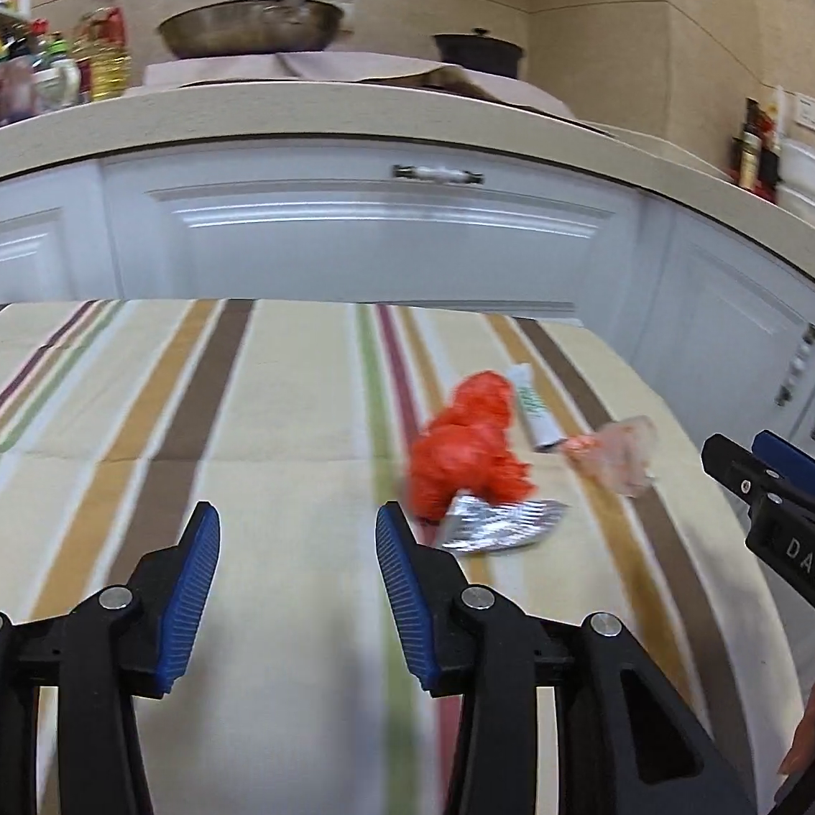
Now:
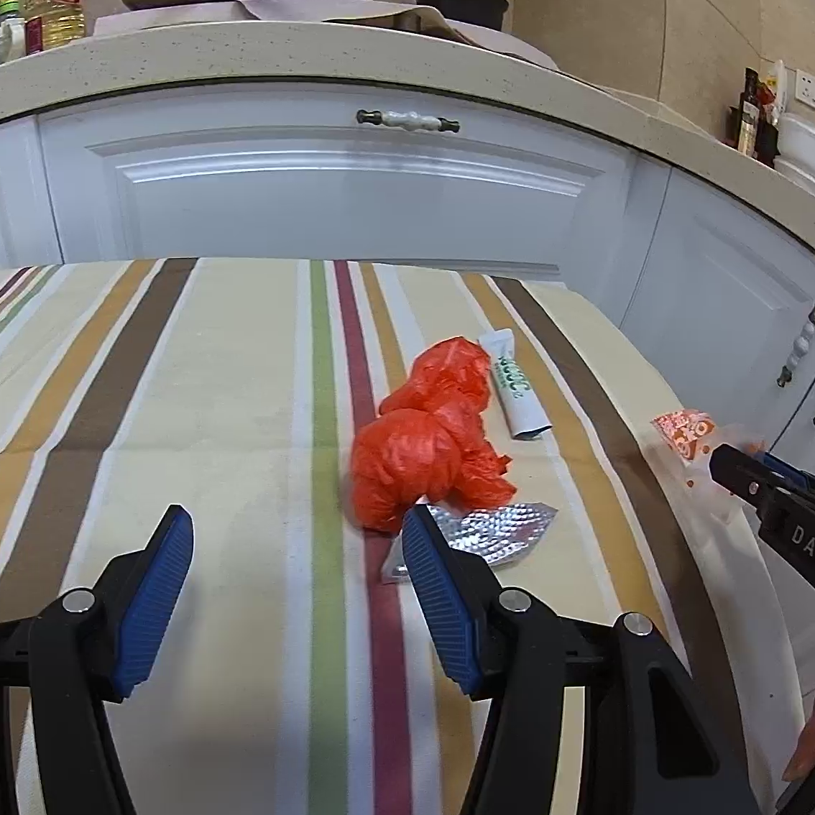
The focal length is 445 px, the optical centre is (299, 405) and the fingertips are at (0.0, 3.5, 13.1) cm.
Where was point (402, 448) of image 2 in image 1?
[449, 452]
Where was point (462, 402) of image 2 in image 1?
[491, 421]
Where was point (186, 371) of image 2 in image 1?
[259, 396]
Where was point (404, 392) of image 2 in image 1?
[446, 413]
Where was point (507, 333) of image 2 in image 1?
[527, 367]
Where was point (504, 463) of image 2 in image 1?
[525, 468]
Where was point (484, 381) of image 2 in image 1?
[508, 406]
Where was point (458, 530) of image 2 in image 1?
[488, 517]
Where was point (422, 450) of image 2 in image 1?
[465, 454]
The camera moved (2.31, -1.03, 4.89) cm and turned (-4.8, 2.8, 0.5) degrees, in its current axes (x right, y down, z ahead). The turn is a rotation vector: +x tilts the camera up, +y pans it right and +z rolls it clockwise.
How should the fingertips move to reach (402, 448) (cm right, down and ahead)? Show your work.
Match in image 1: (449, 452)
Lens distortion: small
With the camera's turn undone = (449, 452) rotated by (4.8, -2.8, -0.5) degrees = (425, 413)
Disparity in y = 413 - 448 = -35 px
Pixels from centre = 413 - 405 = 8 px
Depth = (focal length * move down - pixels from centre * move ahead) / disparity = (445 * (-1.03) - 8 * 4.89) / (-35) = (-458.35 - 39.12) / (-35) = -497.47 / (-35) = 14.2 cm
Right of the camera = (x - centre x) * depth / focal length = (402 - 299) * 14.2 / 445 = 3.3 cm
Down from the camera = (y - centre y) * depth / focal length = (448 - 405) * 14.2 / 445 = 1.4 cm
From the fingertips = (right, down, depth) - fingertips = (3.3, 1.4, 14.2) - (0.0, 3.5, 13.1) = (3.3, -2.1, 1.1) cm
Would closing now pinch that exact spot? no
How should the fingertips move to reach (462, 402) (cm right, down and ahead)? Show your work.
Match in image 1: (491, 421)
Lens distortion: small
With the camera's turn undone = (491, 421) rotated by (4.8, -2.8, -0.5) degrees = (466, 382)
Disparity in y = 382 - 402 = -20 px
Pixels from centre = 382 - 405 = -23 px
Depth = (focal length * move down - pixels from centre * move ahead) / disparity = (445 * (-1.03) - (-23) * 4.89) / (-20) = (-458.35 - (-112.47)) / (-20) = -345.88 / (-20) = 17.3 cm
Right of the camera: about 6.6 cm
Down from the camera: about -0.1 cm
From the fingertips = (right, down, depth) - fingertips = (6.6, -0.1, 17.3) - (0.0, 3.5, 13.1) = (6.6, -3.6, 4.2) cm
Would closing now pinch that exact spot? no
